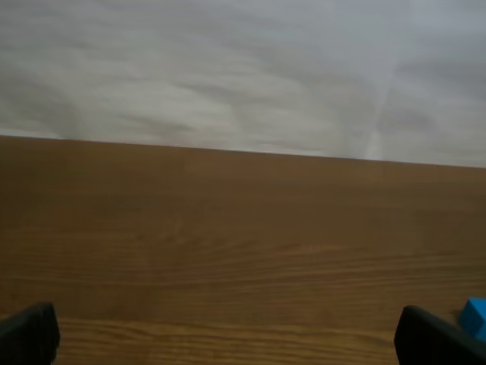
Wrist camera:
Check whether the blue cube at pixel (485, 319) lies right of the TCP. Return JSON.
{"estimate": true}
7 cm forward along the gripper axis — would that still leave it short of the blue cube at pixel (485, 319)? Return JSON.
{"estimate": true}
